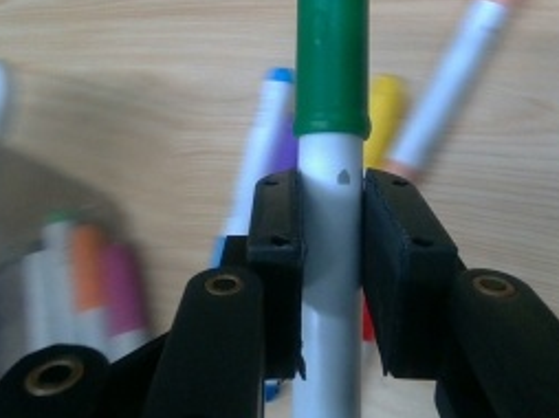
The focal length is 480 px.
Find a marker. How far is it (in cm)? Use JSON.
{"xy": [329, 93], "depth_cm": 9.2}
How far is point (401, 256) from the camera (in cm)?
7.5
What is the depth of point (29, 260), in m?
0.268
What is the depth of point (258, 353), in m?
0.059
